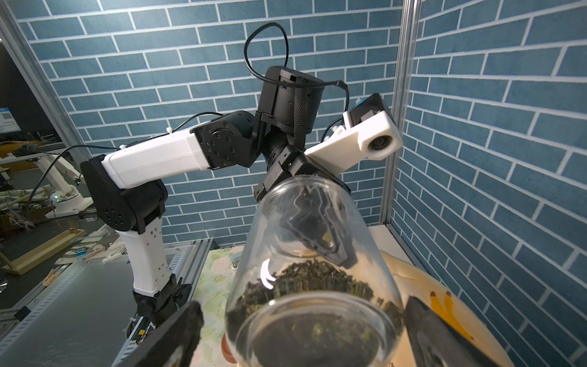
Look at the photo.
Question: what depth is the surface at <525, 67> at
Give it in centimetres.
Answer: 33.8cm

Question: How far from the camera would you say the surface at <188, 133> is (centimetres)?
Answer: 28.4cm

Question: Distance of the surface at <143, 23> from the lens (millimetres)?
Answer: 526mm

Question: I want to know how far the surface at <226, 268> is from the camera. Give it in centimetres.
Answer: 71.1cm

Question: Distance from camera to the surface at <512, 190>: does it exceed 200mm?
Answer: yes

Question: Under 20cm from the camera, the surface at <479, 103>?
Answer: no

